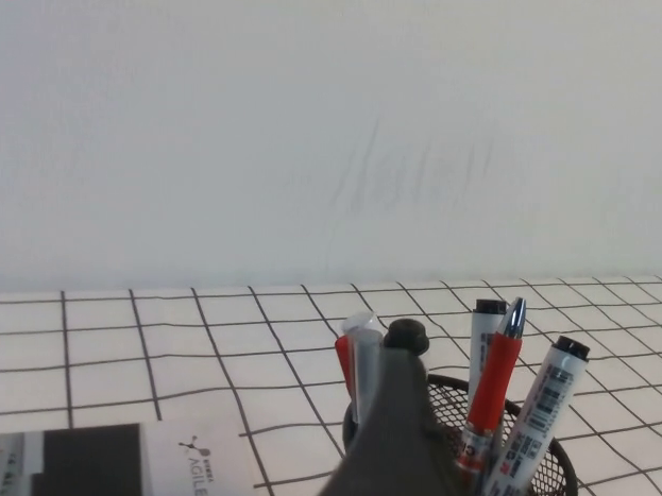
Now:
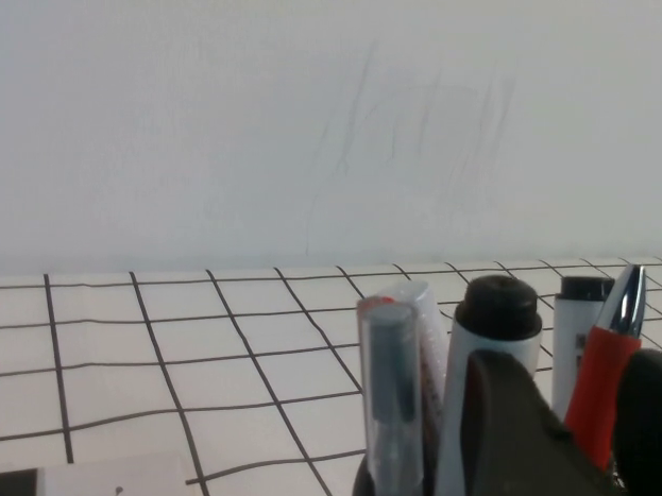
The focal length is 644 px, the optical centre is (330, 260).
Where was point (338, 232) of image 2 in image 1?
[352, 256]
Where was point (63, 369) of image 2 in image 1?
[150, 358]
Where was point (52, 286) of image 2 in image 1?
[136, 298]
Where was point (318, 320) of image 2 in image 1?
[334, 326]
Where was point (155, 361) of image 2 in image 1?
[213, 354]
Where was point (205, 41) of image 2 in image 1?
[251, 120]
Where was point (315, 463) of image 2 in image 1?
[327, 427]
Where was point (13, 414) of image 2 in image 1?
[119, 388]
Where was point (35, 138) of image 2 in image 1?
[129, 191]
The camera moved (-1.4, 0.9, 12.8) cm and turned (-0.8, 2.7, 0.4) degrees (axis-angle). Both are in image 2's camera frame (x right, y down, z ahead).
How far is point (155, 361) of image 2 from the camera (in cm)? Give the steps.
Same point in image 1: (213, 354)
Lens distortion: small
With the camera's turn undone = (213, 354) rotated by (0.8, -2.7, -0.4) degrees = (182, 347)
Shift in x = 182 - 155 = 27 px
Pixels from centre = 182 - 330 = -148 px
Depth = (focal length * move right - pixels from centre * move ahead) / shift = (644 * (-1.4) - (-148) * 12.8) / 27 = (-901.6 - (-1894.4)) / 27 = 992.8 / 27 = 36.8 cm
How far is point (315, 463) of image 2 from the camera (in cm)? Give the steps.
Same point in image 1: (327, 427)
Lens distortion: small
With the camera's turn undone = (327, 427) rotated by (0.8, -2.7, -0.4) degrees = (298, 418)
Shift in y = 418 - 463 = -45 px
Pixels from centre = 418 - 260 = 158 px
Depth = (focal length * move down - pixels from centre * move ahead) / shift = (644 * 0.9 - 158 * 12.8) / (-45) = (579.6 - 2022.4) / (-45) = -1442.8 / (-45) = 32.1 cm
